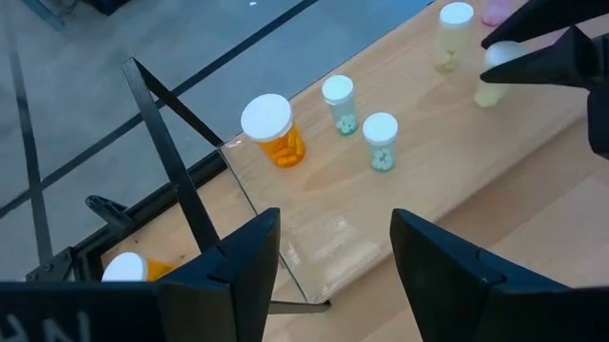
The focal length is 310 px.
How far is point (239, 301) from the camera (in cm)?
6.5
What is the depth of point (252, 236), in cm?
8.2
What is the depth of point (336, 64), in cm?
160.3
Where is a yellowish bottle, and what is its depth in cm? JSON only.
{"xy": [451, 39], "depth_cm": 27.7}
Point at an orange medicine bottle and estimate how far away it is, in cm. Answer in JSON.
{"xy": [267, 117], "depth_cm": 26.2}
